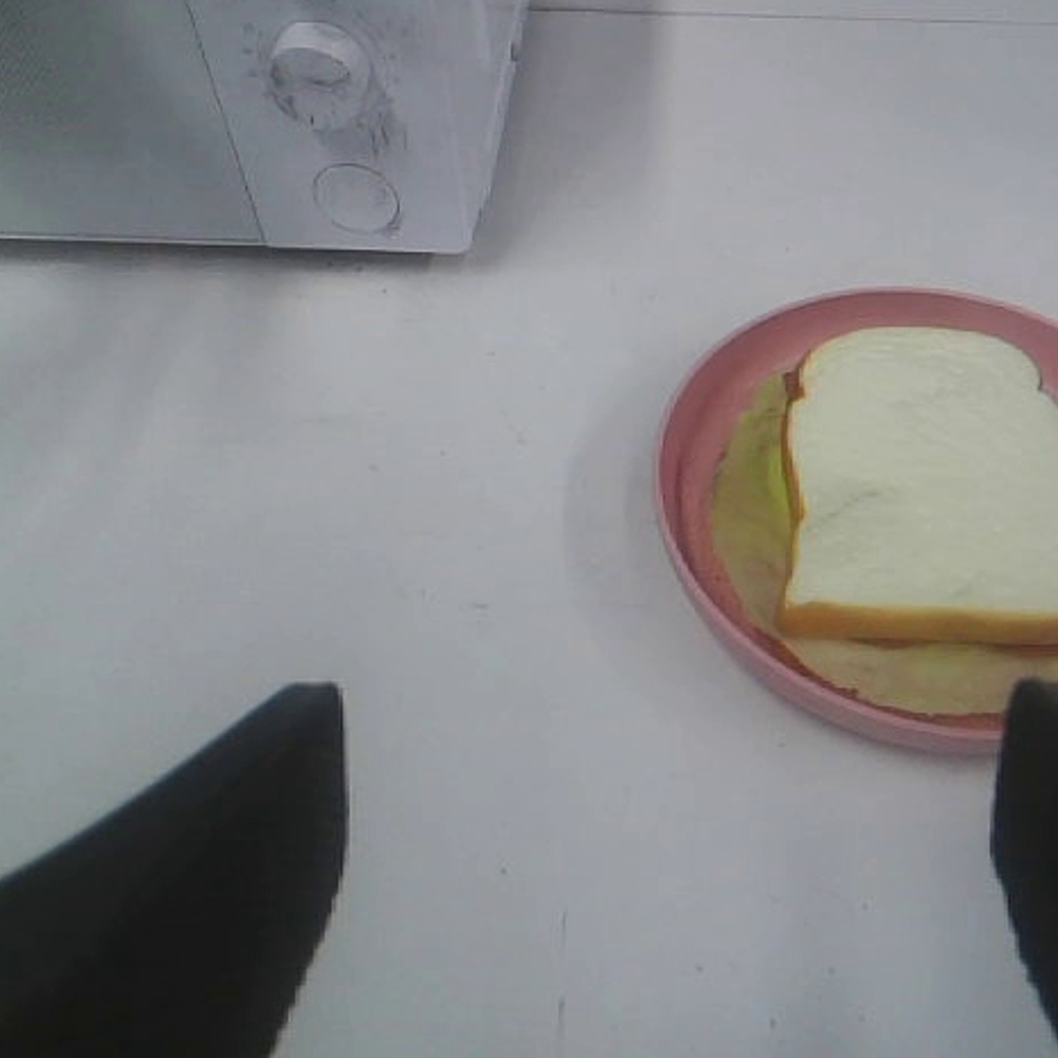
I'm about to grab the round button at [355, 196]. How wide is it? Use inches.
Somewhere near 1.4 inches.
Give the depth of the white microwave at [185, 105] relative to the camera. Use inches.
Maybe 18.2 inches.
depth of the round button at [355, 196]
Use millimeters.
The round button at [355, 196] sits about 494 millimeters away.
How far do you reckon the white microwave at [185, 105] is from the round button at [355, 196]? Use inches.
I get 2.9 inches.
